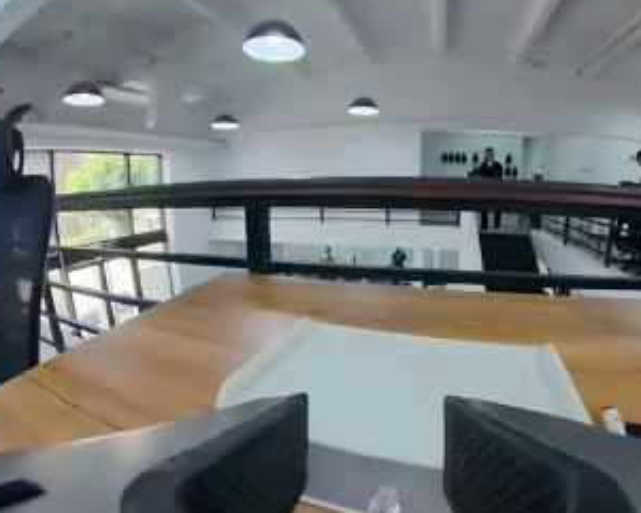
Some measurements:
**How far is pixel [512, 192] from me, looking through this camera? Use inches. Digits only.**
24

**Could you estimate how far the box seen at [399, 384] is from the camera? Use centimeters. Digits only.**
23

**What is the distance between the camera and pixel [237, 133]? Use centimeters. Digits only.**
686

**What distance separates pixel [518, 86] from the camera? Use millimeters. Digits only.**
4550

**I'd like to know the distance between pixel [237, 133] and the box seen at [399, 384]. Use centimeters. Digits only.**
745

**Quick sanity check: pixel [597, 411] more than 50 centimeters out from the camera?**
no

